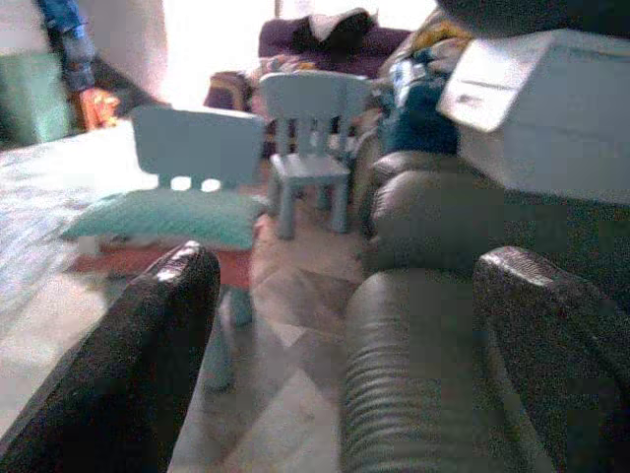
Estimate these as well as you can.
**Question:** How far does the camera sit from the spot at pixel 135,259?
(1) 37 inches
(2) 19 inches
(3) 26 inches
(4) 52 inches
**Answer:** 1

**Question:** How far away does the spot at pixel 570,434 sit from the point where this was shot?
(1) 10 inches
(2) 3 inches
(3) 5 inches
(4) 1 inch
**Answer:** 2

**Question:** Estimate the camera's range to the spot at pixel 573,307.
(1) 2 inches
(2) 9 inches
(3) 5 inches
(4) 3 inches
**Answer:** 4

**Question:** What depth would a depth sensor at the camera report for the spot at pixel 399,104?
(1) 73 inches
(2) 175 inches
(3) 47 inches
(4) 113 inches
**Answer:** 3

**Question:** the camera and the spot at pixel 455,183 more than 20 inches apart?
(1) Yes
(2) No
**Answer:** 1

**Question:** From the viewpoint of this shot, is the spot at pixel 394,174 under 89 inches away?
(1) No
(2) Yes
**Answer:** 2

